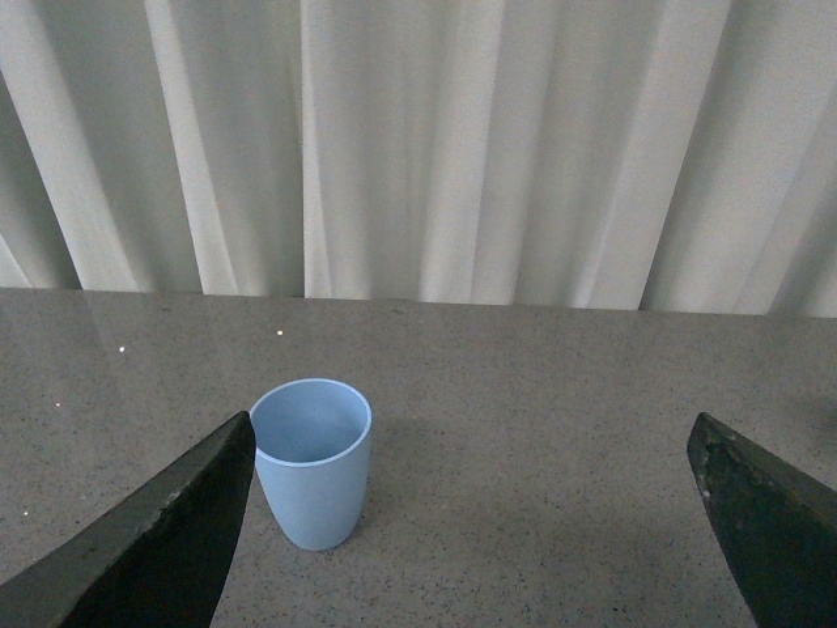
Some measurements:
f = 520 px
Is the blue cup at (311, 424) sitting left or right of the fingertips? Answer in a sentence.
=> The blue cup at (311, 424) lies to the gripper's left.
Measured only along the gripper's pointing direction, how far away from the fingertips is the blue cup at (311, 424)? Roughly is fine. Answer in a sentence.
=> To be level with the blue cup at (311, 424), the gripper must still advance 22 cm.
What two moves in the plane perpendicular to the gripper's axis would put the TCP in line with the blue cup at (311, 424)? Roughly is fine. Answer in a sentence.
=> To line the gripper up with the blue cup at (311, 424) in its own frame, it should move 9 cm to the left and 19 cm down.
